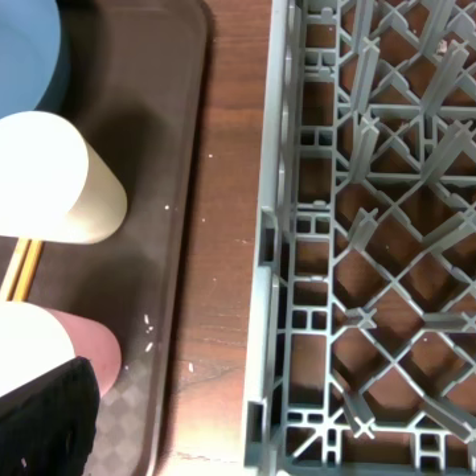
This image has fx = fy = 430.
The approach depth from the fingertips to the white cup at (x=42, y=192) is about 15.8 centimetres.
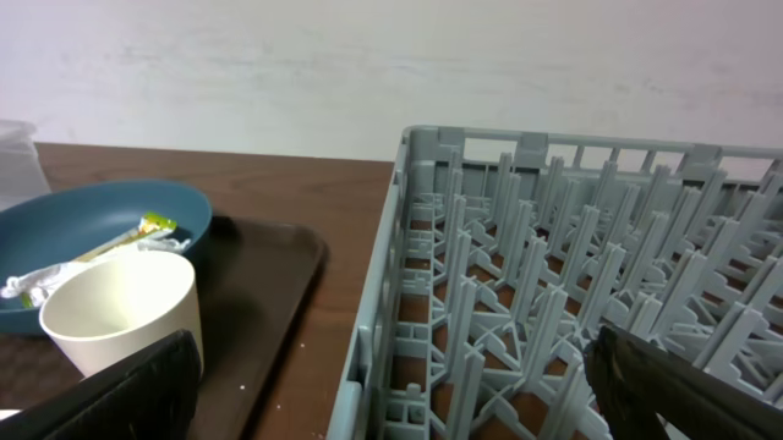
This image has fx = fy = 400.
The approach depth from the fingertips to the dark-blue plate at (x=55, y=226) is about 27.4 centimetres.
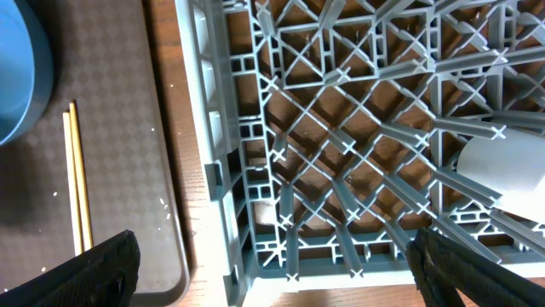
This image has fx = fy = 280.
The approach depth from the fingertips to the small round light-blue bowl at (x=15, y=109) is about 23.0 centimetres.
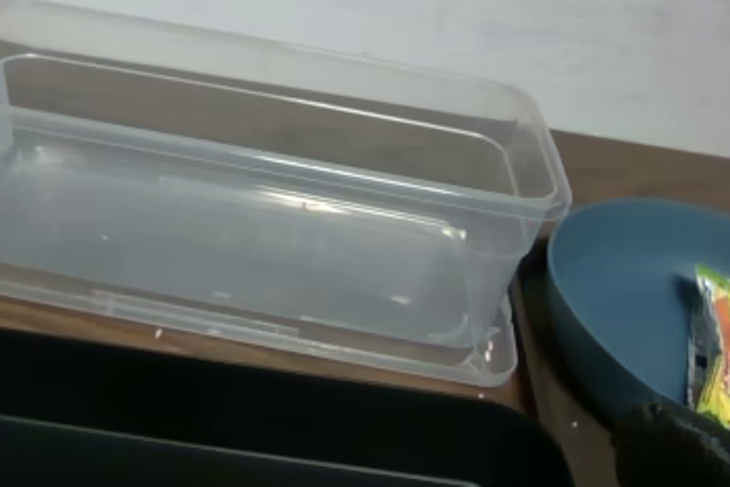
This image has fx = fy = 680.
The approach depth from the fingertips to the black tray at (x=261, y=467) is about 12.5 centimetres.
